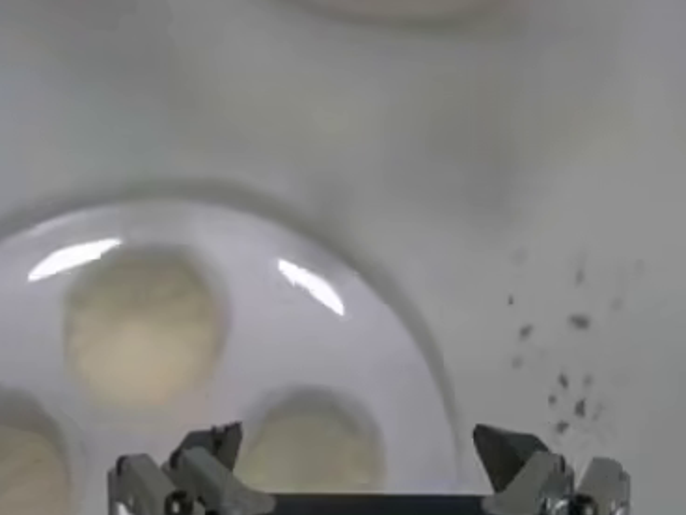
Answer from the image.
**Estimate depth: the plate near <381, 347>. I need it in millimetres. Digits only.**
356

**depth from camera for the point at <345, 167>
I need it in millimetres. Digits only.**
380

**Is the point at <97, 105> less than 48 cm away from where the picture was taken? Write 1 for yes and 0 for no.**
1

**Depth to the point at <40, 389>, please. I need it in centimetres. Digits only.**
31.5

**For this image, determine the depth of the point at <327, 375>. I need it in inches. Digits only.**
13.7

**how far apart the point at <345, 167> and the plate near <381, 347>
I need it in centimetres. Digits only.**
11.3

